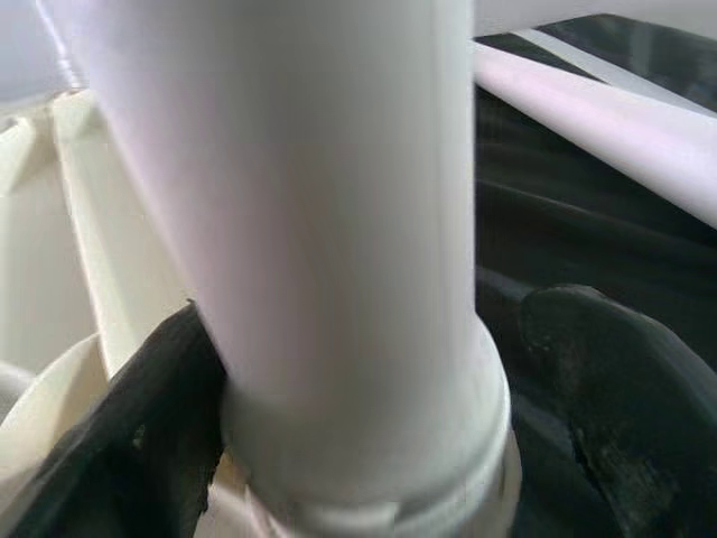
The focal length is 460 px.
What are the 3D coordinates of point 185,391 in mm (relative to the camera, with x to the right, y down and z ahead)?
(-25, 19, 65)

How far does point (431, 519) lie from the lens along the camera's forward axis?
6.3 cm

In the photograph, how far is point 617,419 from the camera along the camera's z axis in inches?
2.57

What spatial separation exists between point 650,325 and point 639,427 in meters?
0.016

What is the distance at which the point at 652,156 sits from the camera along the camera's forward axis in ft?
0.608

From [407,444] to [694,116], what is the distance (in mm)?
197

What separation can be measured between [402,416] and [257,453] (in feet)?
0.078

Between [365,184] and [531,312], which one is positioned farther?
[531,312]

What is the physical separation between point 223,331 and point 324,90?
0.035 meters

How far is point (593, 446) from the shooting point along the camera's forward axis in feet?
0.227

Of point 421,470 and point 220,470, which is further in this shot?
point 220,470

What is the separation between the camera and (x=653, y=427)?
6.0 cm

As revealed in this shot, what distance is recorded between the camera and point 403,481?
62 millimetres

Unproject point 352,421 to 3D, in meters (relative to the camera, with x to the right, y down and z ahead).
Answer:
(-0.001, 0.022, 0.061)

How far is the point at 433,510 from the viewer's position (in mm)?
63

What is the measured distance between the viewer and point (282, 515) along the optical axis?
68mm

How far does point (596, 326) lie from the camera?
7.2 centimetres

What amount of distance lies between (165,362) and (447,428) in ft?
0.139

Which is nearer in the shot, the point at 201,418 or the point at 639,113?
the point at 201,418

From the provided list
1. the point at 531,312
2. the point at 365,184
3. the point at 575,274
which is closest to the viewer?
the point at 365,184

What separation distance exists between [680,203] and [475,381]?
167mm

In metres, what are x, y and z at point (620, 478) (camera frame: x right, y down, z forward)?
(0.038, 0.031, 0.065)

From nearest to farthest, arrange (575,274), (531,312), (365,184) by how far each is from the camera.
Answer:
1. (365,184)
2. (531,312)
3. (575,274)
